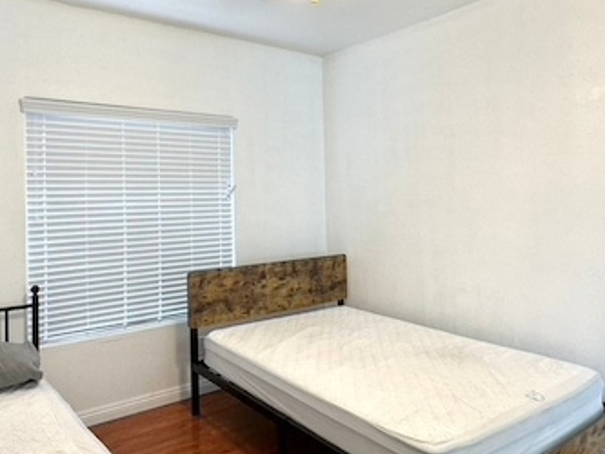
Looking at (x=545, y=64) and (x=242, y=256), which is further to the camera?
(x=242, y=256)

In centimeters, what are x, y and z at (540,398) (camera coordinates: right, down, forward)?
(95, 69, 213)

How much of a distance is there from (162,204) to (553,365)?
7.99ft

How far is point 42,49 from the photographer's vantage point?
266 centimetres

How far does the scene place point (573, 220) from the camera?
275cm

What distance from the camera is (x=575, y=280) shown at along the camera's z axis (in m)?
2.77

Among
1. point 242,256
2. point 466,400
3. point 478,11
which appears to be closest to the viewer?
point 466,400

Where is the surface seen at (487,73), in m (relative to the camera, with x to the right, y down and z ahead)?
(1.13, -0.96, 3.04)

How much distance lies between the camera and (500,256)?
307 cm

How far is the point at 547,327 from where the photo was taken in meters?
2.89

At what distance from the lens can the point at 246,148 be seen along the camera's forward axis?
3651 millimetres

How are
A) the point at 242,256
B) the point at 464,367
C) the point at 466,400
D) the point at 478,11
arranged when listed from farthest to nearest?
the point at 242,256
the point at 478,11
the point at 464,367
the point at 466,400

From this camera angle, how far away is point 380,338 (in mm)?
3036

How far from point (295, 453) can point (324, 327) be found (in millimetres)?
790

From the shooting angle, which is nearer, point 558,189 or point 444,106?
point 558,189

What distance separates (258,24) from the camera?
3.24m

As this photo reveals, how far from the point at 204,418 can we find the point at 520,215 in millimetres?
2318

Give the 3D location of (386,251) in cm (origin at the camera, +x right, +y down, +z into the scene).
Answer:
(60, 17, 373)

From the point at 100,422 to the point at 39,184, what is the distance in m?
1.53

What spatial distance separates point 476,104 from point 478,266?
40.2 inches

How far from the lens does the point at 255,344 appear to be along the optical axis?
2884 millimetres

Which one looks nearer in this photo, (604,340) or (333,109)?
(604,340)

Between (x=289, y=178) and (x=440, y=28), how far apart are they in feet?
5.13
